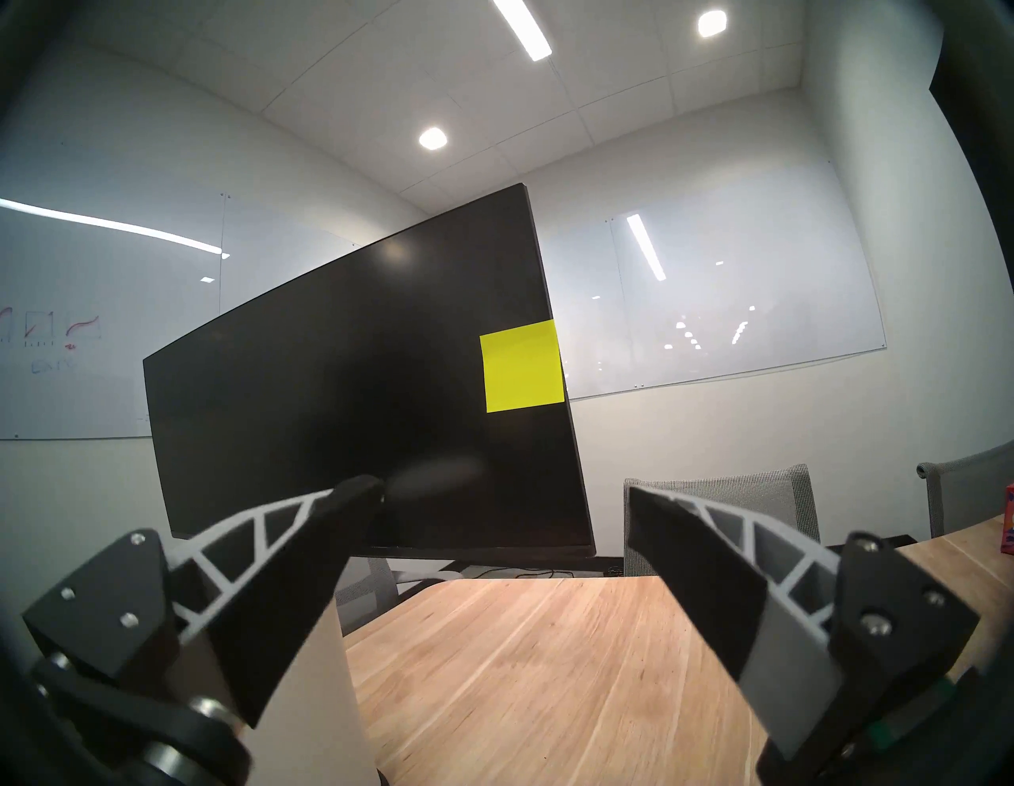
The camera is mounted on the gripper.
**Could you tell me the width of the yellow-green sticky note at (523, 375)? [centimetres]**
7.4 centimetres

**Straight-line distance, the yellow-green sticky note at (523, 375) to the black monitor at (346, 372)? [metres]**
0.218 metres

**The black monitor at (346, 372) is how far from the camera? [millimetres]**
443 millimetres

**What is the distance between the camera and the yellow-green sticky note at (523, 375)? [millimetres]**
357 millimetres

